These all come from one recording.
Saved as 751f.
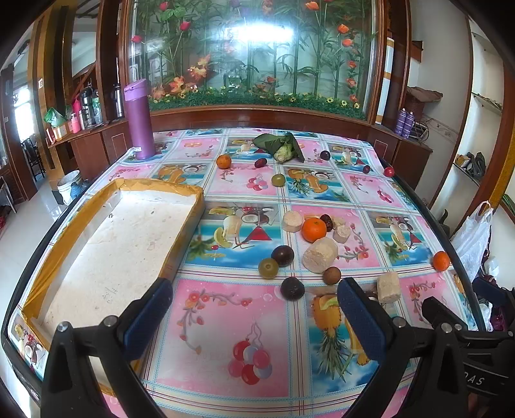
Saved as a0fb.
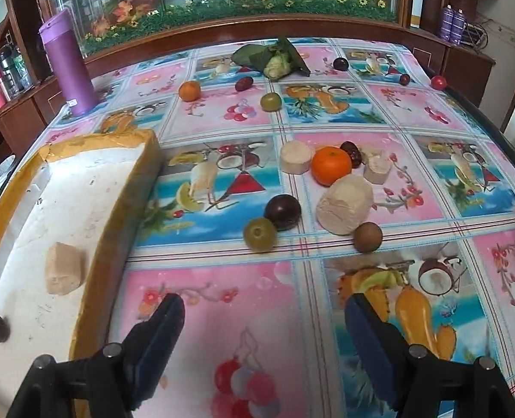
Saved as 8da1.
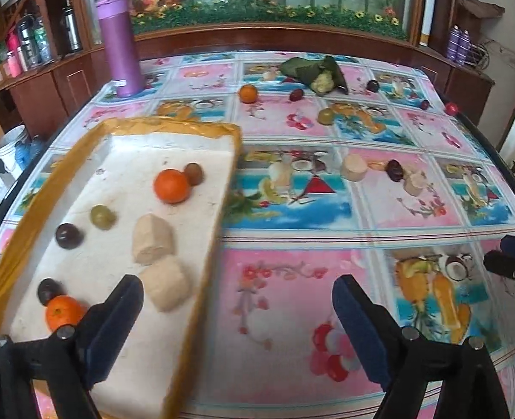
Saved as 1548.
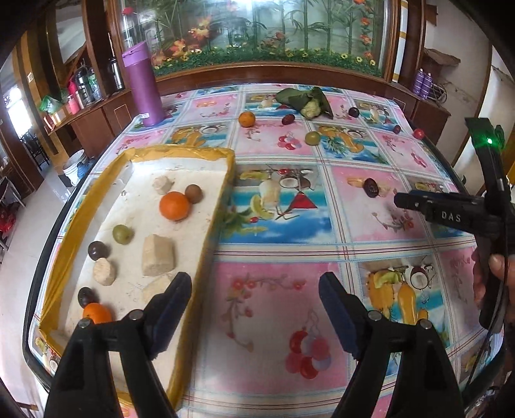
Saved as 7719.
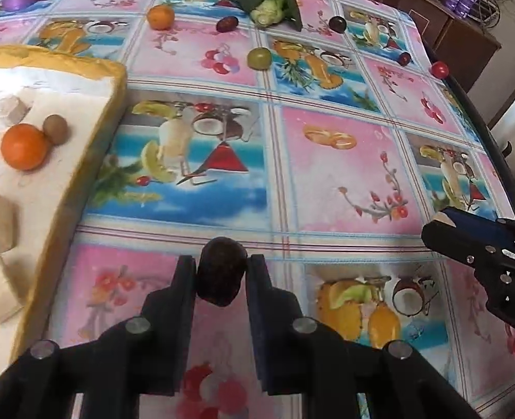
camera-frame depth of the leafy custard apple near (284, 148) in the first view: 43.0 centimetres.
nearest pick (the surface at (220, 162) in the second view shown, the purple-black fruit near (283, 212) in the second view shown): The purple-black fruit near (283, 212) in the second view shown.
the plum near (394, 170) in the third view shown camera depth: 27.5 centimetres.
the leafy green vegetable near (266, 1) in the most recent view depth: 34.0 centimetres.
